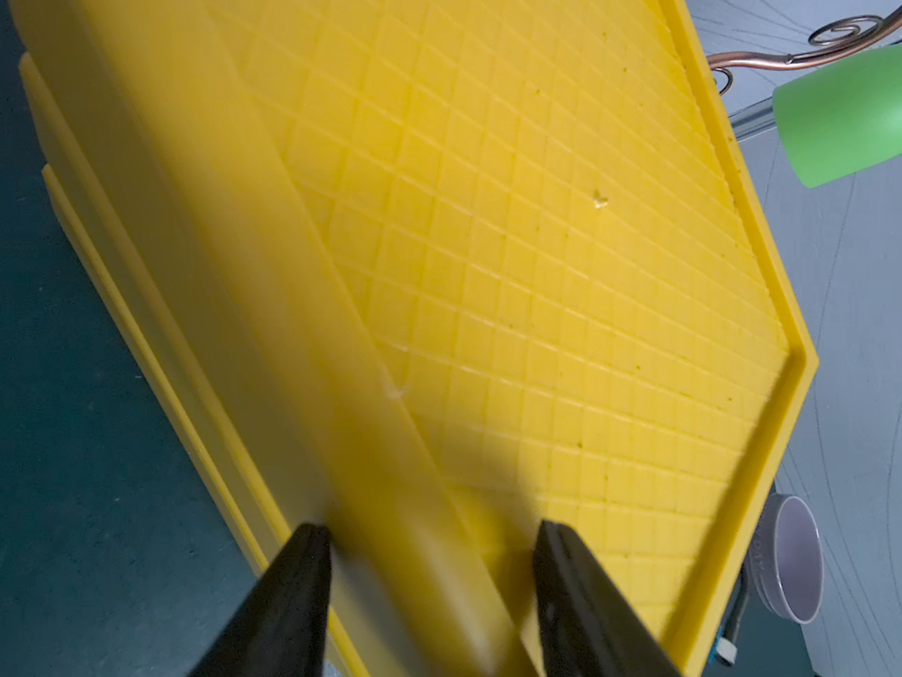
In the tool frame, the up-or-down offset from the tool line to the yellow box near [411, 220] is 6 cm up.
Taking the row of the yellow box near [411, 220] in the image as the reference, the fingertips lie below it.
